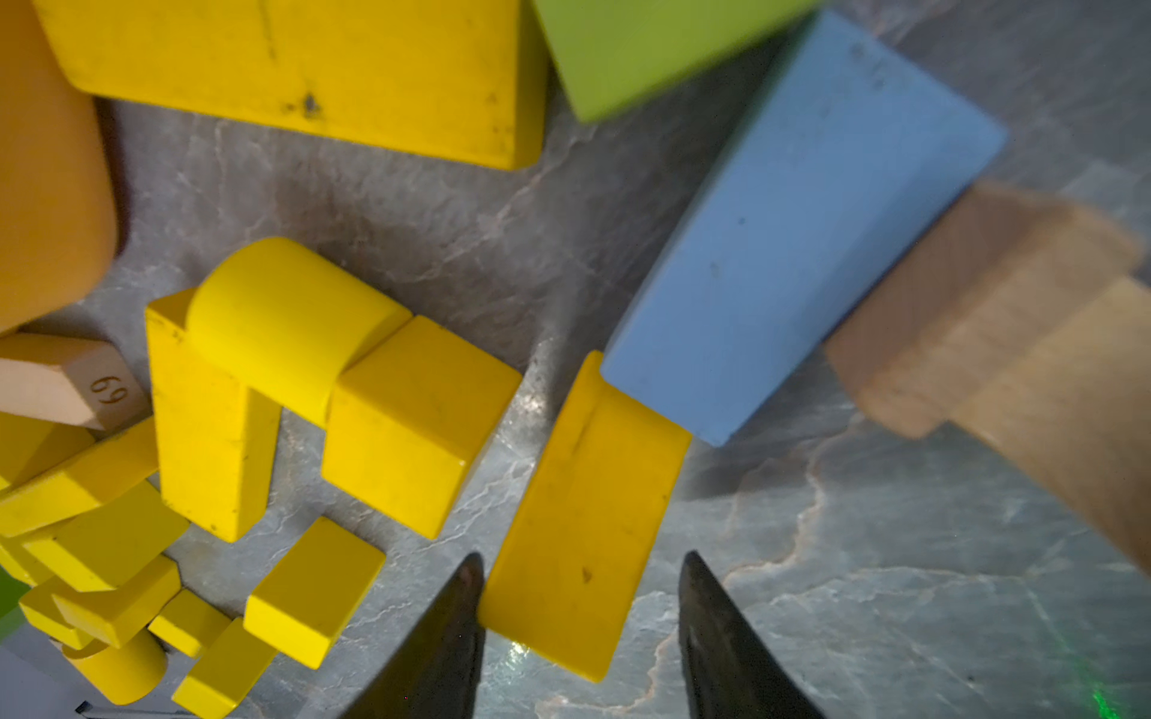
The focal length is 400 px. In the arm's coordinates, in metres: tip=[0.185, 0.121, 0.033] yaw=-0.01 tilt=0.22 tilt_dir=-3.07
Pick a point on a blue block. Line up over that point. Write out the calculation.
Blue block: pixel (803, 224)
Going straight down, the gripper lands at: (599, 497)
Offset right in the image ≈ 0.031 m
Offset up in the image ≈ 0.076 m
Image right, in the arm's axes = (cos(yaw), sin(yaw)) = (cos(-0.01), sin(-0.01)) = (1.000, -0.010)
Image up, in the arm's axes = (-sin(yaw), cos(yaw)) = (0.010, 1.000)
Move = offset right · image right + offset up · image up = 0.031 · (1.000, -0.010) + 0.076 · (0.010, 1.000) = (0.032, 0.076) m
Target = tip + move = (0.185, 0.121) + (0.032, 0.076) = (0.217, 0.197) m
Distance to move = √(0.032² + 0.076²) = 0.082 m
Already lined up (within 0.02 m)? 0.082 ≥ 0.02, so no
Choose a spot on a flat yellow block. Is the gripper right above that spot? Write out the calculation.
Flat yellow block: pixel (585, 517)
Going straight down, the gripper lands at: (599, 497)
Offset right in the image ≈ 0.003 m
Offset up in the image ≈ 0.025 m, after correcting for the viewing angle (in raw pixels, the point is below the landing spot)
Image right, in the arm's axes = (cos(yaw), sin(yaw)) = (cos(-0.01), sin(-0.01)) = (1.000, -0.010)
Image up, in the arm's axes = (-sin(yaw), cos(yaw)) = (0.010, 1.000)
Move = offset right · image right + offset up · image up = 0.003 · (1.000, -0.010) + 0.025 · (0.010, 1.000) = (0.003, 0.025) m
Target = tip + move = (0.185, 0.121) + (0.003, 0.025) = (0.188, 0.146) m
Distance to move = √(0.003² + 0.025²) = 0.025 m
Lined up (within 0.02 m)? 0.025 ≥ 0.02, so no
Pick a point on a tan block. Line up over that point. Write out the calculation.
Tan block: pixel (996, 323)
Going straight down, the gripper lands at: (599, 497)
Offset right in the image ≈ 0.050 m
Offset up in the image ≈ 0.070 m
Image right, in the arm's axes = (cos(yaw), sin(yaw)) = (cos(-0.01), sin(-0.01)) = (1.000, -0.010)
Image up, in the arm's axes = (-sin(yaw), cos(yaw)) = (0.010, 1.000)
Move = offset right · image right + offset up · image up = 0.050 · (1.000, -0.010) + 0.070 · (0.010, 1.000) = (0.051, 0.070) m
Target = tip + move = (0.185, 0.121) + (0.051, 0.070) = (0.236, 0.191) m
Distance to move = √(0.051² + 0.070²) = 0.087 m
Already lined up (within 0.02 m)? 0.087 ≥ 0.02, so no
